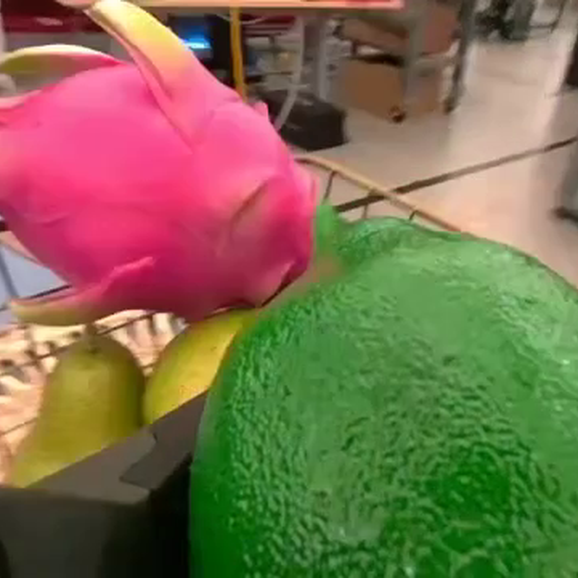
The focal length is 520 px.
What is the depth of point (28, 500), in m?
0.039
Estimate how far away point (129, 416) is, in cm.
17.5
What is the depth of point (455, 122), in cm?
382.9
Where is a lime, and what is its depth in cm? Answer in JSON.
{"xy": [374, 480], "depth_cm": 5.5}
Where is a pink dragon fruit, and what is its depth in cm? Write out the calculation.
Position in the image: (150, 183)
Edge pixels: (23, 246), (182, 44)
Size in the image = √((182 − 23)² + (246 − 44)²) = 257 px
Physical size ≈ 7.8 cm
Distance from the camera = focal length × physical size / size in the image = 520 × 7.8 / 257 = 15.8 cm
